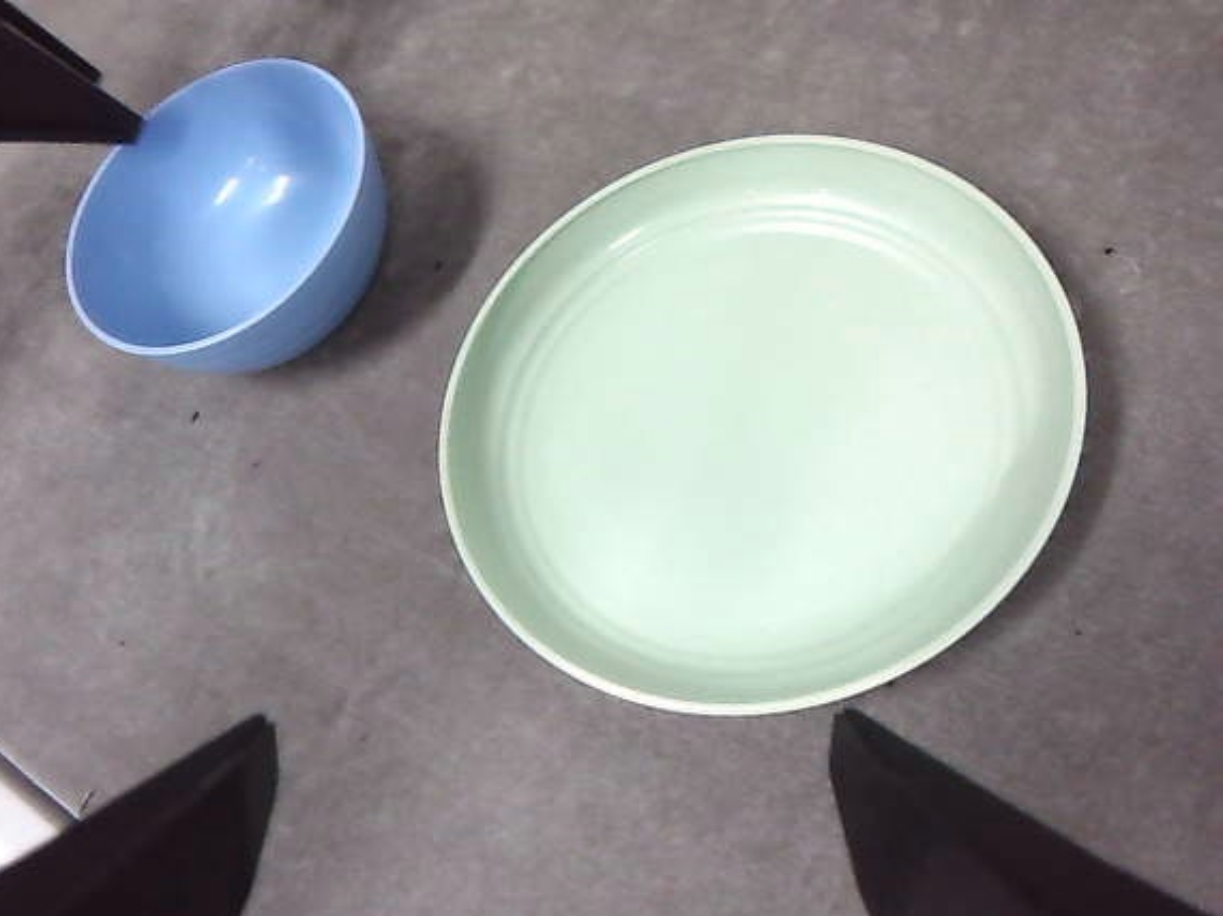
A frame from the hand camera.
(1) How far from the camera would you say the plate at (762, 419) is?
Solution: 12.7 in.
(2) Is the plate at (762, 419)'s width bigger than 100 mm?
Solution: Yes.
